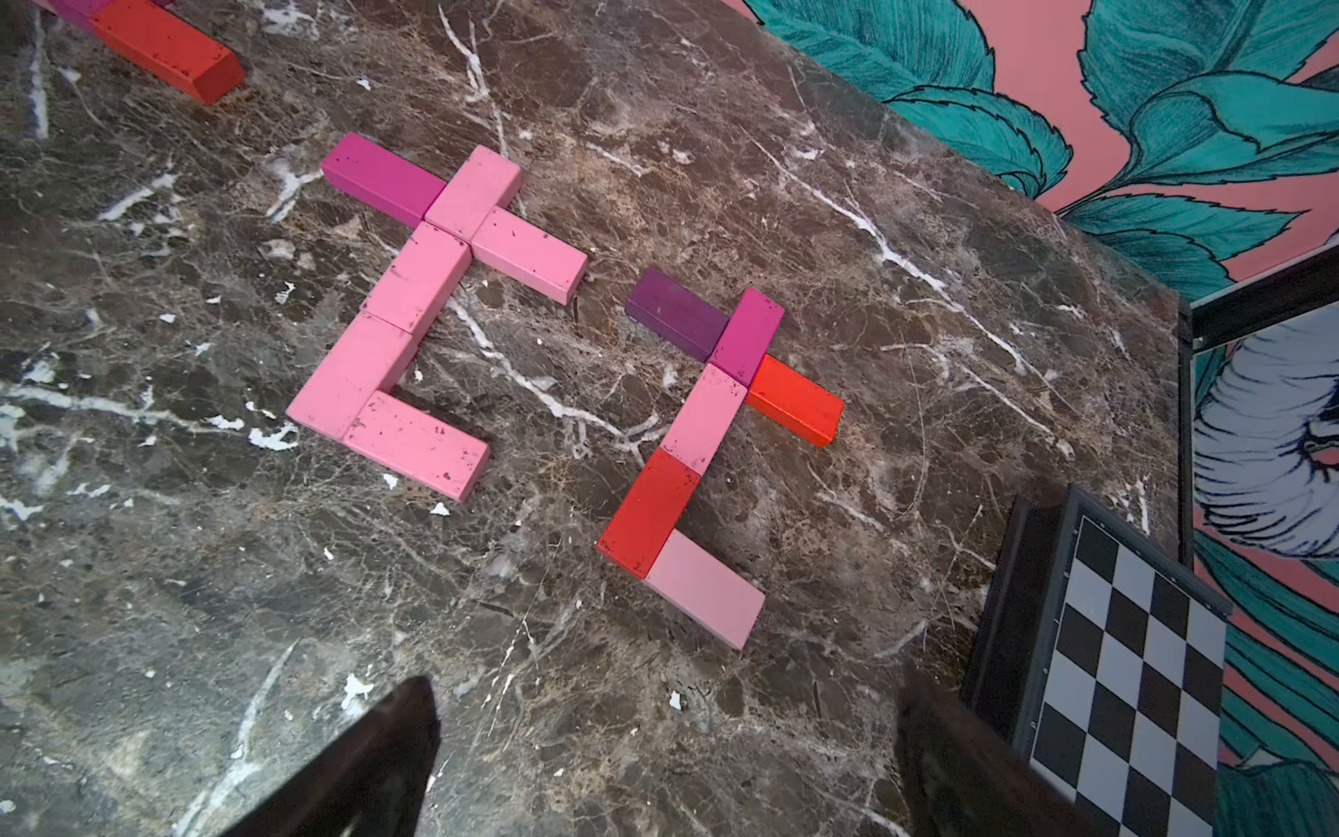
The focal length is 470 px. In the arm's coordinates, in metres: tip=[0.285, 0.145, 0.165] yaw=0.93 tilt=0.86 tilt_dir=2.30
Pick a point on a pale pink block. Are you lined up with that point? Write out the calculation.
Pale pink block: at (699, 585)
Going straight down, the gripper lands at: (596, 655)
Error right in the picture: about 0.051 m
Error up in the picture: about 0.032 m
Picture right, in the arm's axes = (cos(yaw), sin(yaw)) = (cos(0.93), sin(0.93)) = (0.598, 0.802)
Picture up, in the arm's axes = (-sin(yaw), cos(yaw)) = (-0.802, 0.598)
Move = error right * picture right + error up * picture up = 0.051 * (0.598, 0.802) + 0.032 * (-0.802, 0.598) = (0.005, 0.060) m
New position = tip + move = (0.285, 0.145) + (0.005, 0.060) = (0.290, 0.205) m
Length of the move = sqrt(0.005^2 + 0.060^2) = 0.060 m
Lined up (within 0.02 m)? 0.060 >= 0.02, so no
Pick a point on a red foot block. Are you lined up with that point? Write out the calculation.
Red foot block: at (644, 521)
Going straight down, the gripper lands at: (596, 655)
Error right in the picture: about 0.020 m
Error up in the picture: about 0.061 m
Picture right, in the arm's axes = (cos(yaw), sin(yaw)) = (cos(0.93), sin(0.93)) = (0.598, 0.802)
Picture up, in the arm's axes = (-sin(yaw), cos(yaw)) = (-0.802, 0.598)
Move = error right * picture right + error up * picture up = 0.020 * (0.598, 0.802) + 0.061 * (-0.802, 0.598) = (-0.037, 0.053) m
New position = tip + move = (0.285, 0.145) + (-0.037, 0.053) = (0.248, 0.198) m
Length of the move = sqrt((-0.037)^2 + 0.053^2) = 0.065 m
Lined up (within 0.02 m)? 0.065 >= 0.02, so no
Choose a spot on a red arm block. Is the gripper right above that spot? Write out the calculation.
Red arm block: at (155, 39)
Going straight down, the gripper lands at: (596, 655)
Error right in the picture: about -0.261 m
Error up in the picture: about 0.290 m
Picture right, in the arm's axes = (cos(yaw), sin(yaw)) = (cos(0.93), sin(0.93)) = (0.598, 0.802)
Picture up, in the arm's axes = (-sin(yaw), cos(yaw)) = (-0.802, 0.598)
Move = error right * picture right + error up * picture up = -0.261 * (0.598, 0.802) + 0.290 * (-0.802, 0.598) = (-0.389, -0.036) m
New position = tip + move = (0.285, 0.145) + (-0.389, -0.036) = (-0.104, 0.109) m
Length of the move = sqrt((-0.389)^2 + (-0.036)^2) = 0.391 m
Lined up (within 0.02 m)? 0.391 >= 0.02, so no
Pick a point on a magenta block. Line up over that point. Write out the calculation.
Magenta block: at (374, 176)
Going straight down, the gripper lands at: (596, 655)
Error right in the picture: about -0.142 m
Error up in the picture: about 0.234 m
Picture right, in the arm's axes = (cos(yaw), sin(yaw)) = (cos(0.93), sin(0.93)) = (0.598, 0.802)
Picture up, in the arm's axes = (-sin(yaw), cos(yaw)) = (-0.802, 0.598)
Move = error right * picture right + error up * picture up = -0.142 * (0.598, 0.802) + 0.234 * (-0.802, 0.598) = (-0.273, 0.026) m
New position = tip + move = (0.285, 0.145) + (-0.273, 0.026) = (0.012, 0.171) m
Length of the move = sqrt((-0.273)^2 + 0.026^2) = 0.274 m
Already lined up (within 0.02 m)? 0.274 >= 0.02, so no
